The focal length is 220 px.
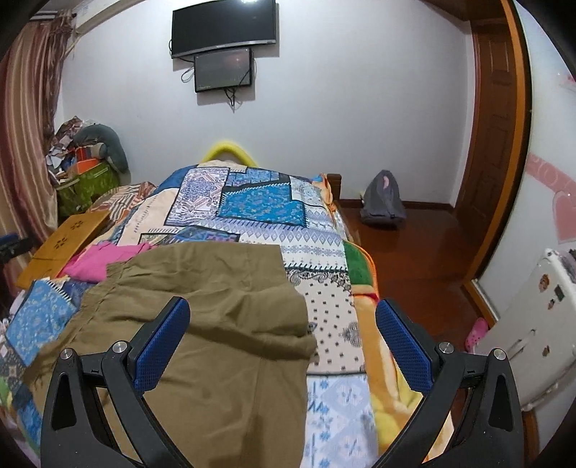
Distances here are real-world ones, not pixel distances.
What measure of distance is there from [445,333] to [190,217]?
1207 millimetres

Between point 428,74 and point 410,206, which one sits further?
point 410,206

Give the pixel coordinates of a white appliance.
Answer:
(533,324)

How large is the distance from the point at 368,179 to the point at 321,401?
5.761 feet

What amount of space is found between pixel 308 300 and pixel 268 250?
5.11 inches

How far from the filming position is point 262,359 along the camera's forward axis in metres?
0.260

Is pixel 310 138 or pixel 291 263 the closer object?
pixel 291 263

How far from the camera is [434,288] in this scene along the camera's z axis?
1.048 m

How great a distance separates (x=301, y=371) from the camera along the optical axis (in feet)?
0.830

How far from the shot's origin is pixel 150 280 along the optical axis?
1.100 feet

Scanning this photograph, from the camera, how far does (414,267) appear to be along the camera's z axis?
1207mm

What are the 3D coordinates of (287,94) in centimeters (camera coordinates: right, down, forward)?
(4.1, -99.9, 131.3)

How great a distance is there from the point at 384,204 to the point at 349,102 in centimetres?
78.7

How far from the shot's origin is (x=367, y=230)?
1.538m

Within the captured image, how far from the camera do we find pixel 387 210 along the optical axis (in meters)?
1.427

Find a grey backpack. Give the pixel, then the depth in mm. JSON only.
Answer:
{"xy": [383, 200], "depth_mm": 1465}

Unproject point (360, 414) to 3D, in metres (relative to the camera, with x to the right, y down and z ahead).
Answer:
(0.096, 0.213, 0.195)

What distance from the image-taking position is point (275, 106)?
1358mm

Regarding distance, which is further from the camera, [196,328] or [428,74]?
[428,74]
